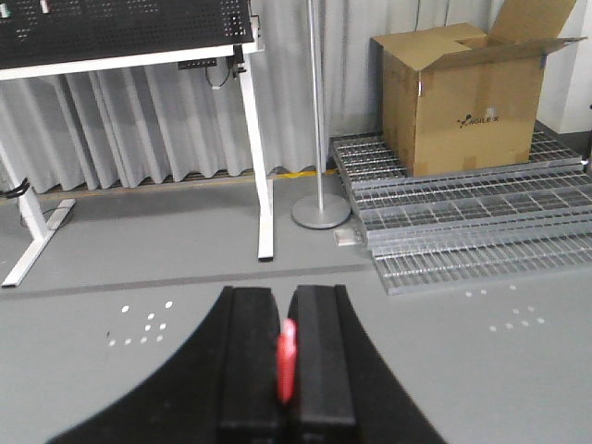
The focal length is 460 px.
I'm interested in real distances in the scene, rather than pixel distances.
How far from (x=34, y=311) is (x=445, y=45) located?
186.5cm

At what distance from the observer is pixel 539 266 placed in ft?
5.390

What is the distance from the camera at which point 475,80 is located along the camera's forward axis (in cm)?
168.0

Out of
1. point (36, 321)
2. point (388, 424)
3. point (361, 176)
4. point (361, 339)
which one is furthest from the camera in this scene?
point (361, 176)

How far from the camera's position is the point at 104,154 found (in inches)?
91.54

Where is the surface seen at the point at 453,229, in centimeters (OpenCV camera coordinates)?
(63.2, 10.5, 172.5)

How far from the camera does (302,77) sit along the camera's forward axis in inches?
86.29

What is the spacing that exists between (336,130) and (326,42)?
48.5cm

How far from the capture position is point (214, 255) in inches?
73.83

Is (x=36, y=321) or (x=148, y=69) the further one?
(x=148, y=69)

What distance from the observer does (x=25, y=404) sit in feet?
4.408

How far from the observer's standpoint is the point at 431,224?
5.638 ft

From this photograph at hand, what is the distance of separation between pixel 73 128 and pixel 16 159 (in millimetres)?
394

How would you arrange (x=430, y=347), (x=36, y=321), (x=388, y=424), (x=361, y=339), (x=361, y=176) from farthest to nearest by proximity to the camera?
(x=361, y=176)
(x=36, y=321)
(x=430, y=347)
(x=361, y=339)
(x=388, y=424)

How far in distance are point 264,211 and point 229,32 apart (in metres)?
0.815

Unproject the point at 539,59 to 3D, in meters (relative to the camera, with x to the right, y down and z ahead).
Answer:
(0.921, -0.516, 1.669)

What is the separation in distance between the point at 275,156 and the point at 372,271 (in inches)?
37.49

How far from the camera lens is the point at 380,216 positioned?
1779 mm

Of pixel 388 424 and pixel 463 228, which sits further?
pixel 463 228

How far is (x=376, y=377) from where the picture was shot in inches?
3.51

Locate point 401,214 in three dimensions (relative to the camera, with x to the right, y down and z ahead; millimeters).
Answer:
(454, 48, 1784)

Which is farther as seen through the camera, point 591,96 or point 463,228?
point 591,96

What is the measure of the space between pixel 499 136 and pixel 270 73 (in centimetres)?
105.2
